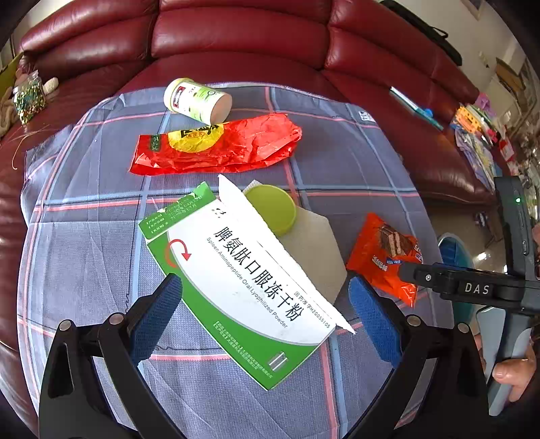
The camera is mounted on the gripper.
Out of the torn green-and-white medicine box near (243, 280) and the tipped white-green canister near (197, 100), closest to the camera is the torn green-and-white medicine box.
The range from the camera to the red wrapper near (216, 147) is 23.5cm.
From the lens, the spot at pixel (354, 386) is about 13.9cm away.
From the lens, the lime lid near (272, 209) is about 20.1cm away.
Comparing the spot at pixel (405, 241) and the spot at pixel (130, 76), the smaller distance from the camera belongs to the spot at pixel (405, 241).
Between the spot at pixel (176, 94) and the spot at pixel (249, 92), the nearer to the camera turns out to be the spot at pixel (176, 94).
